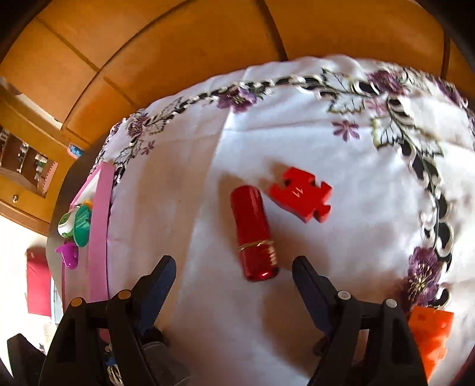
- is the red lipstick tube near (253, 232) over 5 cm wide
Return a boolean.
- false
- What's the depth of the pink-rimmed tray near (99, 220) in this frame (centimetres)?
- 21.3 cm
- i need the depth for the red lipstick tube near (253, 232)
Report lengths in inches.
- 4.8 in
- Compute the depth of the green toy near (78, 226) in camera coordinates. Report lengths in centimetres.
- 21.2 cm
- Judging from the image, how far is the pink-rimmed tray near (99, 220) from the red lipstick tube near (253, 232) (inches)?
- 9.0 in
